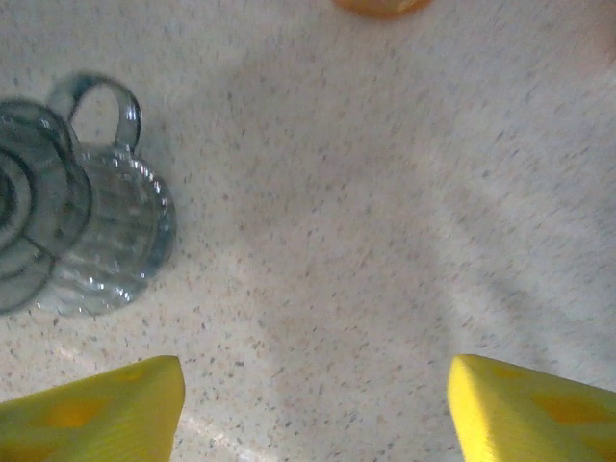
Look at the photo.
* **camera-to-spot at pixel (295, 246) distance (inches):** 10.0
* **farther from viewpoint the spot at pixel (28, 411) vs the spot at pixel (214, 69):** spot at pixel (214, 69)
* **distance camera to the spot at pixel (413, 139) (inches):** 10.5
* **the spot at pixel (577, 217) distance from lens (inches):** 10.2
* **the spot at pixel (38, 396) distance from lens (inches):** 2.8
* **the spot at pixel (582, 79) distance from viewpoint (inches):** 10.8
